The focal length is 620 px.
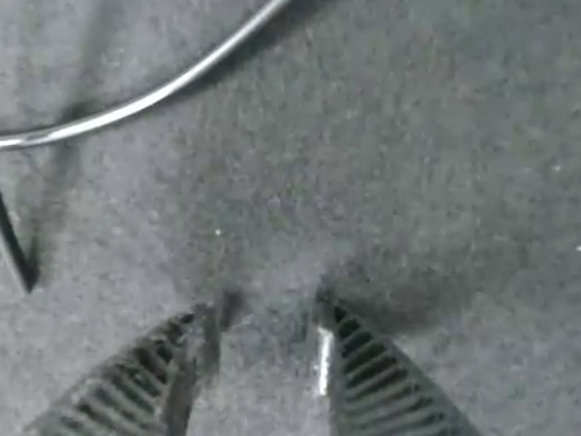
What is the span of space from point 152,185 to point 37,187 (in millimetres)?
23

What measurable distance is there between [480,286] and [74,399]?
0.072 meters

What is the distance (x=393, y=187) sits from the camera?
111 mm

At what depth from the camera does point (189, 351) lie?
10.5cm

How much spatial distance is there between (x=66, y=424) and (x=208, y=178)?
0.159ft

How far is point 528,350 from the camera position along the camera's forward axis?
0.382ft

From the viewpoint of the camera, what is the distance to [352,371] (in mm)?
103

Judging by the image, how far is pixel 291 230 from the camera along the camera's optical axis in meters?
0.115

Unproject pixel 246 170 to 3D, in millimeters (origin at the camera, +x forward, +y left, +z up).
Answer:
(112, 8, 9)

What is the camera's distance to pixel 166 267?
0.390 ft

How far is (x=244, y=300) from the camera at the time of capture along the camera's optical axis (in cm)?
11.9

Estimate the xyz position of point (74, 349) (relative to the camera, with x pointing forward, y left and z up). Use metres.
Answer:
(0.126, 0.045, -0.027)

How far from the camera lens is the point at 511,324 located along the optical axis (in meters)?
0.115

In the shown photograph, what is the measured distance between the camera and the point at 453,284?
0.376 ft

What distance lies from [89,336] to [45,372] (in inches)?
0.55

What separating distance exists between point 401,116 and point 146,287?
0.058 meters

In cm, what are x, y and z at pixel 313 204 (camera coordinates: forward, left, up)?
(11.3, -0.4, 0.2)

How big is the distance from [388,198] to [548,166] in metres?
0.027
